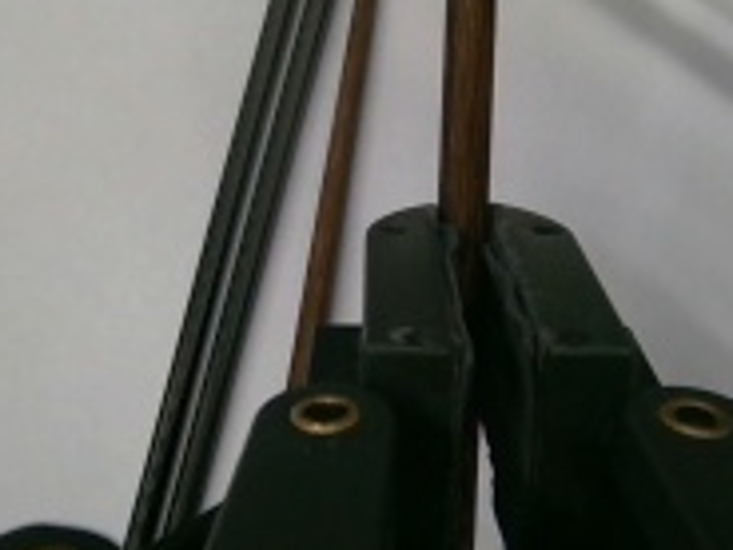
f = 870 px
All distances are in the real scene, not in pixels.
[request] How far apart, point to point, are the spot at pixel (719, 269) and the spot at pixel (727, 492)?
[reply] 0.100 meters
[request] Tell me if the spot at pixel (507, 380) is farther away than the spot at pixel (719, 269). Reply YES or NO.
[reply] NO
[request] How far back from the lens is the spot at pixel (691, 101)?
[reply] 0.164 meters
